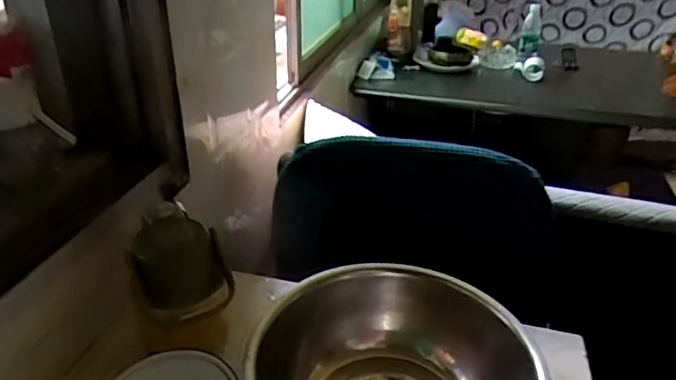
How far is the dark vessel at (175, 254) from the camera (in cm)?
58.8
